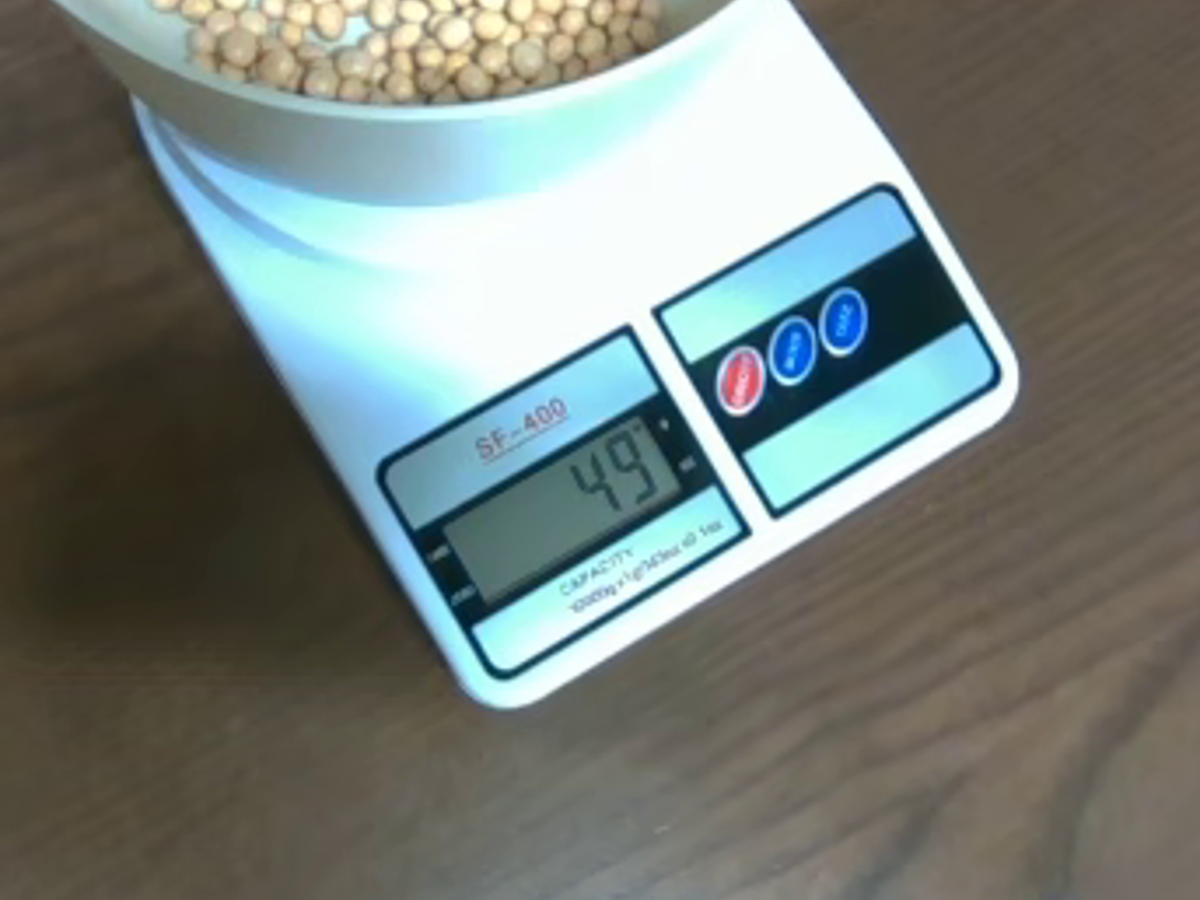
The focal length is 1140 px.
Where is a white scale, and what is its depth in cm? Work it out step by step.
Pixel: (634, 365)
Opposite edges: (310, 422), (855, 100)
Span in pixels = sqrt((855 - 310)^2 + (422 - 100)^2) = 633 px
Real span: about 15.0 cm
Depth = focal length * real span / span in pixels = 1140 * 15.0 / 633 = 27.0 cm
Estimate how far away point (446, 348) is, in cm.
25.3
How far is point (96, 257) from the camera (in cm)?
27.6
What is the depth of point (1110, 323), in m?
0.286
